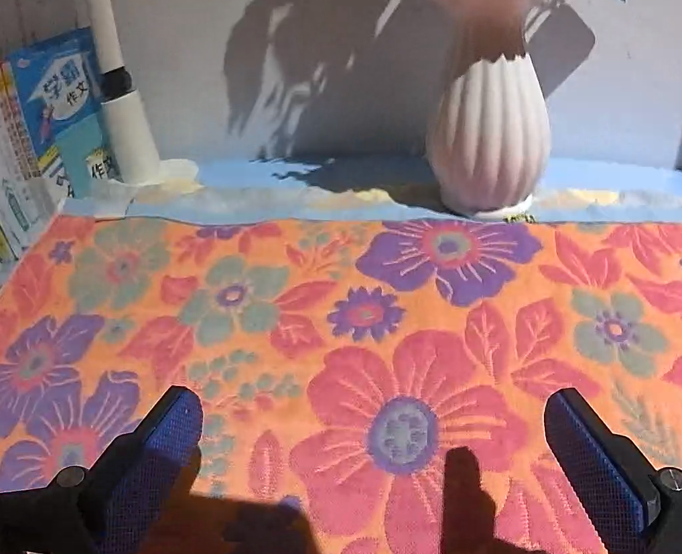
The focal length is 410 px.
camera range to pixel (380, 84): 37.4 cm.
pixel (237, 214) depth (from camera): 32.6 cm.
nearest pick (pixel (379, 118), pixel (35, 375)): Pixel (35, 375).
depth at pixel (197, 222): 31.9 cm.
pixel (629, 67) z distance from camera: 29.3 cm.
